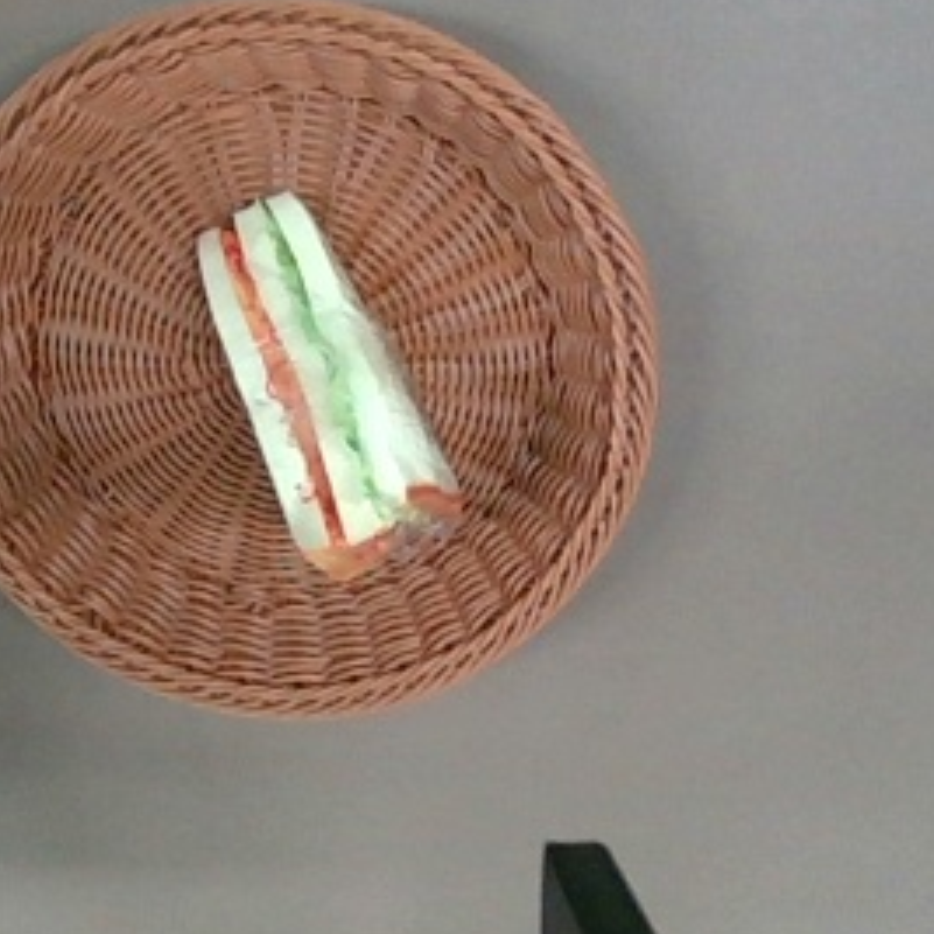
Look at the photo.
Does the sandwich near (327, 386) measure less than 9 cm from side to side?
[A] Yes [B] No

A

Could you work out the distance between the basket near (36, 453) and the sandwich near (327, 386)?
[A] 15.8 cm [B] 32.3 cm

A

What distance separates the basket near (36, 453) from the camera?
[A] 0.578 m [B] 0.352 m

A

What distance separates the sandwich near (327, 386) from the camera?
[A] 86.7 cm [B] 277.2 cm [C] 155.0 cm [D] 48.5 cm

D

